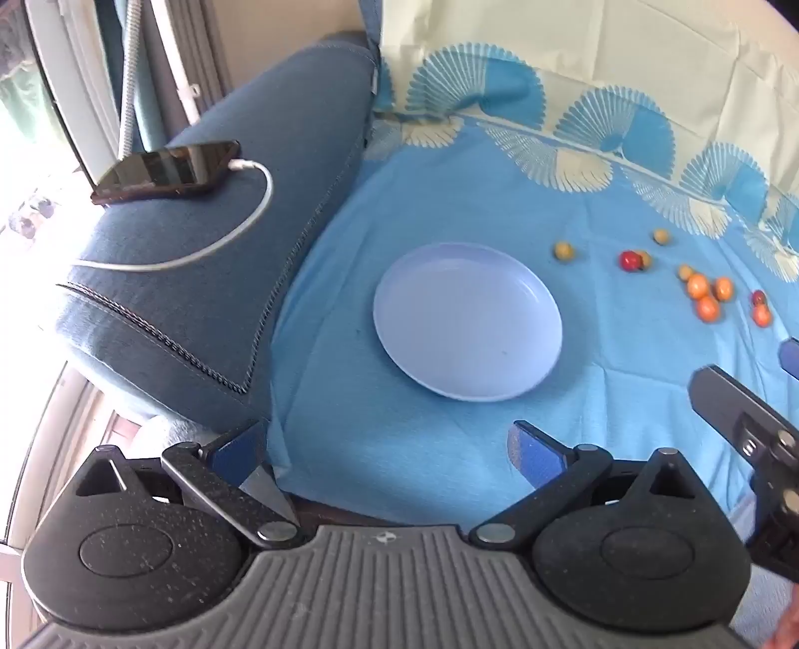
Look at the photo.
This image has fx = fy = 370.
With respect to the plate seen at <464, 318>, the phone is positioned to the left in the frame.
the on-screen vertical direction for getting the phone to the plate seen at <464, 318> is down
